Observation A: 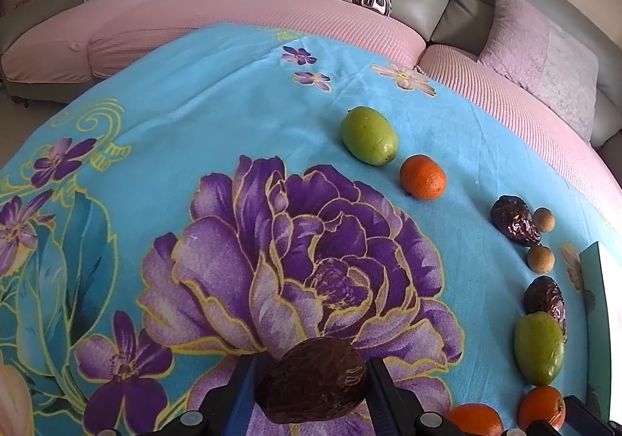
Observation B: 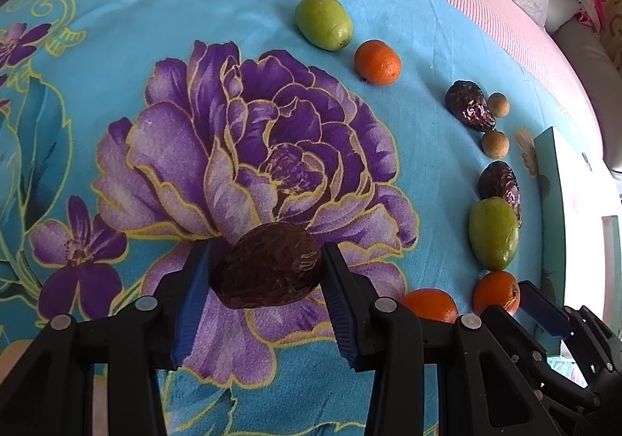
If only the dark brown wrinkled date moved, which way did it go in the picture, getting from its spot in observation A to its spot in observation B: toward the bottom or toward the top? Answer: toward the top
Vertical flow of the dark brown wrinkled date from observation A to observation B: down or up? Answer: up
